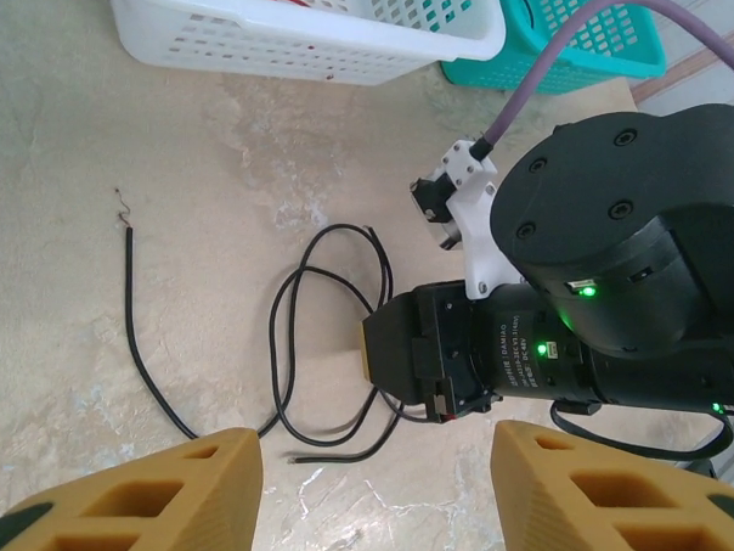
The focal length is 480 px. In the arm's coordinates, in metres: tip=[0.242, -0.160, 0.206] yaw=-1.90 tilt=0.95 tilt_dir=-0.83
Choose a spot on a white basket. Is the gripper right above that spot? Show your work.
White basket: pixel (366, 33)
Where the gripper would land: (162, 438)
Gap right in the picture ≈ 0.049 m
Gap up in the picture ≈ 0.203 m
Picture right, in the arm's axes = (cos(yaw), sin(yaw)) = (cos(-1.90), sin(-1.90)) = (-0.323, -0.946)
Picture up, in the arm's axes = (-sin(yaw), cos(yaw)) = (0.946, -0.323)
Move = gap right × picture right + gap up × picture up = 0.049 × (-0.323, -0.946) + 0.203 × (0.946, -0.323) = (0.176, -0.112) m
Target = tip + move = (0.242, -0.160) + (0.176, -0.112) = (0.418, -0.272) m
Distance to move = √(0.176² + (-0.112)²) = 0.209 m
Lined up (within 0.02 m)? 0.209 ≥ 0.02, so no
